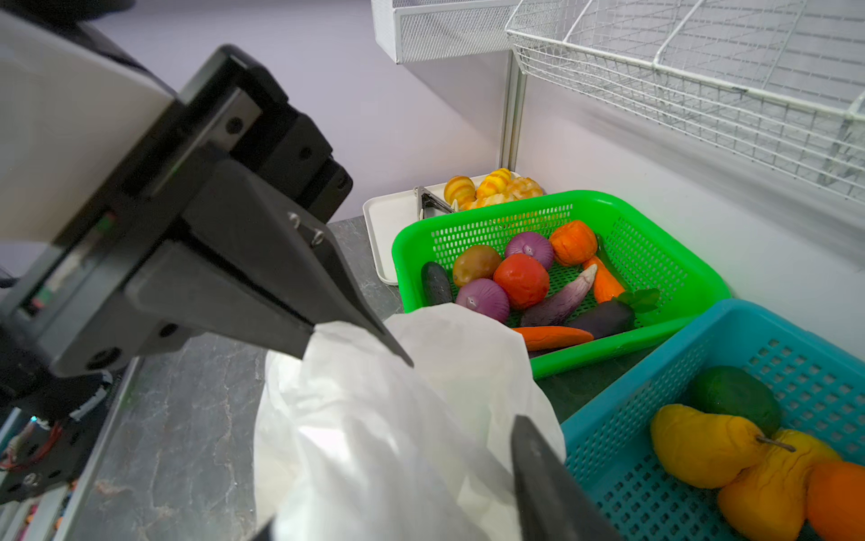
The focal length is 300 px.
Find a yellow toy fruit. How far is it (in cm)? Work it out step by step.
Position in the image: (707, 446)
Opposite edges: (699, 487), (714, 414)
Span in the image = √((714 - 699)² + (487 - 414)²) = 75 px
Actual span ≈ 6.3 cm
Depth = focal length × actual span / span in the image = 300 × 6.3 / 75 = 25.2 cm
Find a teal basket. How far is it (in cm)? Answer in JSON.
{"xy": [653, 508], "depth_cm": 28.7}
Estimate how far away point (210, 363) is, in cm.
42.2
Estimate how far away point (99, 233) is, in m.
0.086
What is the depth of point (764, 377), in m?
0.316
